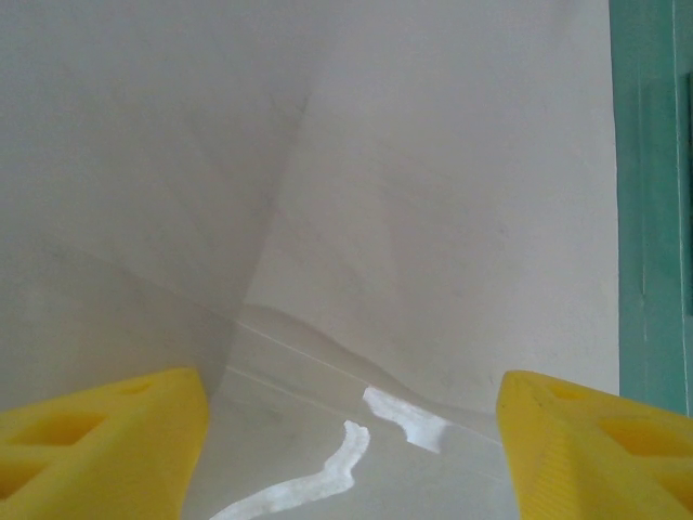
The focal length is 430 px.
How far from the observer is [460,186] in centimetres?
11.7

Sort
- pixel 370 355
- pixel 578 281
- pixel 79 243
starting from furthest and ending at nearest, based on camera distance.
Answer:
pixel 578 281 > pixel 370 355 > pixel 79 243

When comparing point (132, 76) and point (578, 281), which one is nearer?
point (132, 76)

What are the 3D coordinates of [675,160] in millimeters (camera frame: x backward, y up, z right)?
(-158, 37, 124)

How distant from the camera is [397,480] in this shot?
4.39 inches

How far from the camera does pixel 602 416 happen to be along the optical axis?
2.73 inches

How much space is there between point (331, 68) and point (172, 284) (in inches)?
2.41

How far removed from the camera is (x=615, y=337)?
147 millimetres

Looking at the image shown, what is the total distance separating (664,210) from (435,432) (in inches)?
4.79

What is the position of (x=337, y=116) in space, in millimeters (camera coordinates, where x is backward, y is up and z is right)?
(-101, 34, -2)

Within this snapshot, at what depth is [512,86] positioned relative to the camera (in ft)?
0.406

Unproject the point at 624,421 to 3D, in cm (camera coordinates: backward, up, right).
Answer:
(-6.9, -2.7, 4.6)

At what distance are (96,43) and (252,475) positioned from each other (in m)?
0.095

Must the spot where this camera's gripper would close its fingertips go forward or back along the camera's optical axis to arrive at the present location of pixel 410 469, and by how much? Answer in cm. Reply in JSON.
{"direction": "forward", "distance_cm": 1.8}

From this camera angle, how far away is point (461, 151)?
117mm

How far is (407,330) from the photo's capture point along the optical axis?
11.1 centimetres

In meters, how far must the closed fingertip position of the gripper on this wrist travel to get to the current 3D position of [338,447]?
0.019

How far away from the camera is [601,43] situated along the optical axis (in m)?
0.139

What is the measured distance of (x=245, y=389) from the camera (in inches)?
3.70

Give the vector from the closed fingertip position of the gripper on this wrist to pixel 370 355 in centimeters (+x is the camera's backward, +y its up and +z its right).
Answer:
(-1.2, 0.5, 0.6)

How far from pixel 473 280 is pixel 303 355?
53 mm

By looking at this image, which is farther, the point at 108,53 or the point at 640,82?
the point at 640,82

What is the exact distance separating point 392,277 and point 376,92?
4.7cm

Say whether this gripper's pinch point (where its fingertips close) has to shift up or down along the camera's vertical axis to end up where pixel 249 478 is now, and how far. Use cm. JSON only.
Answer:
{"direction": "down", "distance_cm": 2.0}

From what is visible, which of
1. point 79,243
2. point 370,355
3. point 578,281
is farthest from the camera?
point 578,281

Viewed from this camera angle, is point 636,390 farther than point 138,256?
Yes
